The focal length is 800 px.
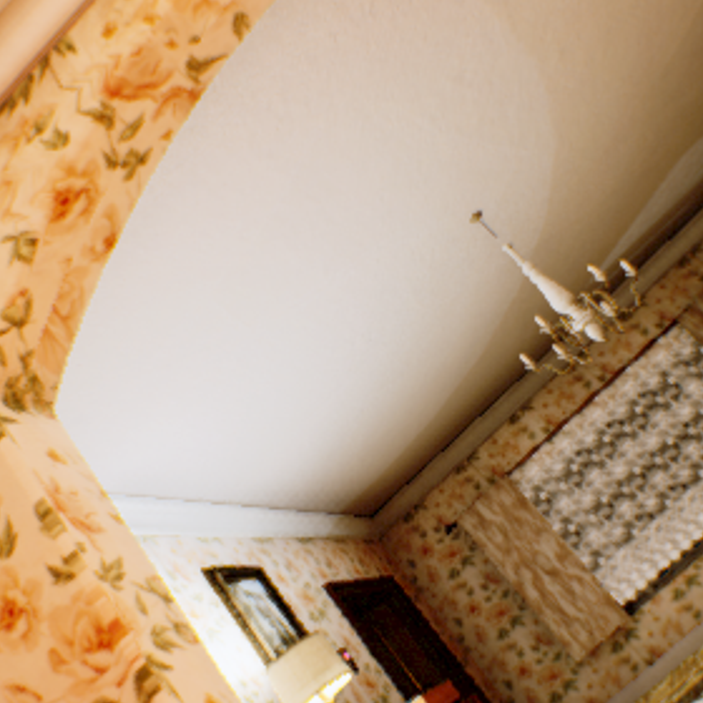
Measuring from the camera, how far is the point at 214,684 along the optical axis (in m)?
2.03

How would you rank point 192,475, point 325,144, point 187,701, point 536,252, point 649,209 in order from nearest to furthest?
point 187,701 → point 325,144 → point 192,475 → point 536,252 → point 649,209

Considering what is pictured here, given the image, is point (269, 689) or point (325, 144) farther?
point (269, 689)

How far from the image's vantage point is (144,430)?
186 inches

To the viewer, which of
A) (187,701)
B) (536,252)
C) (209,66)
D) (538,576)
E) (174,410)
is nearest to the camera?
(187,701)

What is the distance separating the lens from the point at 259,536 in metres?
6.49

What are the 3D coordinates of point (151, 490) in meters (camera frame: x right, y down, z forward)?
(-1.30, 0.93, 5.30)

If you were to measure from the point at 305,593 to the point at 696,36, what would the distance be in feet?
16.3

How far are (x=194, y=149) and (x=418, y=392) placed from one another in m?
4.07

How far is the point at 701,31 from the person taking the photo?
18.0ft

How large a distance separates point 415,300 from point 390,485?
135 inches

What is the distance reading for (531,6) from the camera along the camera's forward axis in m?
4.11

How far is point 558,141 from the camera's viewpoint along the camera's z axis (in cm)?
534

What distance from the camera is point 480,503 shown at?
337 inches

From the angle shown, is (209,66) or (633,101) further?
(633,101)

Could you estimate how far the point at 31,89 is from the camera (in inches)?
96.4

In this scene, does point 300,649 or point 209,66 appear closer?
point 209,66

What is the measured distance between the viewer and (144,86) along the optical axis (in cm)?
239

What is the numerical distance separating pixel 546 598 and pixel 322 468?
2.96m

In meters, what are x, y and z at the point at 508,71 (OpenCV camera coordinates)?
(0.86, -1.50, 4.40)

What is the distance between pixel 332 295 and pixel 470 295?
1.68 m

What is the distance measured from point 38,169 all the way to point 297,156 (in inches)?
64.7

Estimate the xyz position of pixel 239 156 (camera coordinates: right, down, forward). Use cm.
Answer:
(-48, -84, 360)
